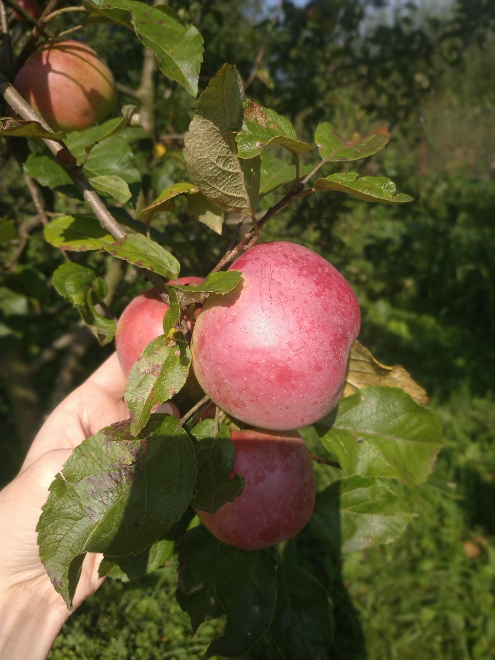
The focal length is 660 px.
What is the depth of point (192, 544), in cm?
36.8
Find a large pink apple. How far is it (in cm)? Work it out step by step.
Pixel: (276, 338)
Edges: (247, 422), (308, 249)
Apparent size = sqrt((308 - 247)**2 + (422 - 249)**2) = 183 px
Actual size ~ 8.0 cm
Depth = focal length * actual size / apparent size = 660 * 8.0 / 183 = 28.9 cm
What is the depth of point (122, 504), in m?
0.280
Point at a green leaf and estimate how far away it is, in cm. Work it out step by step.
Pixel: (115, 496)
Edges: (44, 563), (184, 431)
Apparent size = sqrt((184 - 44)**2 + (563 - 431)**2) = 192 px
Actual size ~ 8.2 cm
Depth = focal length * actual size / apparent size = 660 * 8.2 / 192 = 28.2 cm
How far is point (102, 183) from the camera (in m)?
0.335
